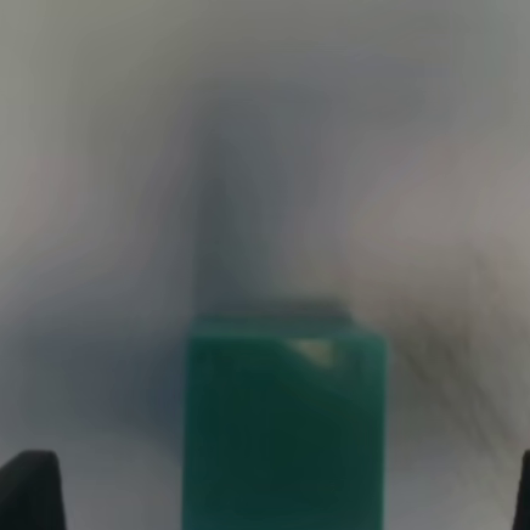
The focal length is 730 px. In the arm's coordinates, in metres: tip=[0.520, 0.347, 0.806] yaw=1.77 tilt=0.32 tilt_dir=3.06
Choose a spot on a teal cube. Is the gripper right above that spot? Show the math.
Teal cube: at (283, 426)
Where the gripper would land: (284, 441)
Error right in the image ≈ 0.000 m
Error up in the image ≈ 0.003 m
Image right, in the arm's axes = (cos(yaw), sin(yaw)) = (cos(1.77), sin(1.77)) = (-0.198, 0.980)
Image up, in the arm's axes = (-sin(yaw), cos(yaw)) = (-0.980, -0.198)
Move = error right * image right + error up * image up = 0.000 * (-0.198, 0.980) + 0.003 * (-0.980, -0.198) = (-0.003, -0.001) m
New position = tip + move = (0.520, 0.347) + (-0.003, -0.001) = (0.517, 0.346) m
Length of the move = sqrt((-0.003)^2 + (-0.001)^2) = 0.003 m
Lined up (within 0.02 m)? 0.003 < 0.02, so yes
